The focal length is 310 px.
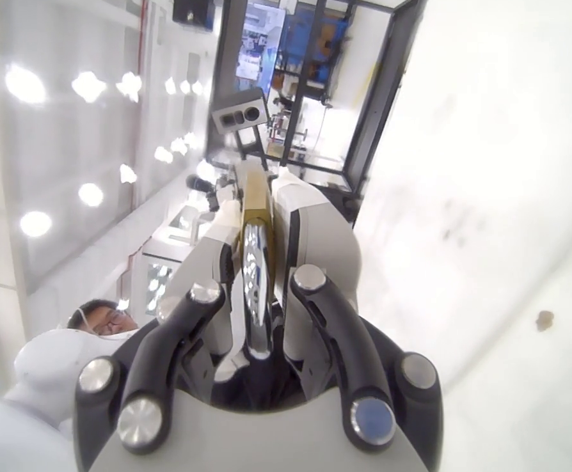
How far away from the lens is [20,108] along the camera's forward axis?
10.501 ft

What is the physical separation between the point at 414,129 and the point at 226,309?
0.438 meters

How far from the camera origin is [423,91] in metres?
0.432

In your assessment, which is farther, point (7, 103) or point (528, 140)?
point (7, 103)

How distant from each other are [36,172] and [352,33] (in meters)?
4.570

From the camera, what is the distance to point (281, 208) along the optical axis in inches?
4.38

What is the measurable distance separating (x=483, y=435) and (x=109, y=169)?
224.89 inches

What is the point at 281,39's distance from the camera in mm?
4069

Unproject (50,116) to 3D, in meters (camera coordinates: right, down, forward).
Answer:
(-3.033, -1.523, 3.589)

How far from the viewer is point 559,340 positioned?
0.625 ft

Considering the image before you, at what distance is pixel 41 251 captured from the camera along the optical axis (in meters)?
3.953

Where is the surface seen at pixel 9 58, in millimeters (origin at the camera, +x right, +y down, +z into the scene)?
(-3073, -1960, 2944)

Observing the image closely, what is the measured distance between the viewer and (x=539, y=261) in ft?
0.701

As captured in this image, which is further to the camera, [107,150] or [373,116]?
[107,150]

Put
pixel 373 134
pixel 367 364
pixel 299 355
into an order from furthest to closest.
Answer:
pixel 373 134 > pixel 299 355 > pixel 367 364

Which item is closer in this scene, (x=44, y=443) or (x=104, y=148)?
(x=44, y=443)

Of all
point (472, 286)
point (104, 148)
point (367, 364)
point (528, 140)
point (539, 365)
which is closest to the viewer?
point (367, 364)

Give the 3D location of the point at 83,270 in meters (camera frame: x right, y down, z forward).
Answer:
(-3.045, 0.521, 4.436)

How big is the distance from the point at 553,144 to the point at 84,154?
530.8 centimetres

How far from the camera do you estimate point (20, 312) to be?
366.0 centimetres

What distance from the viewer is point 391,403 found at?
6.6 cm

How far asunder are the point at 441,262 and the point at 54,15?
197.12 inches

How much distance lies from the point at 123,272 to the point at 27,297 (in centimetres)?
146.2
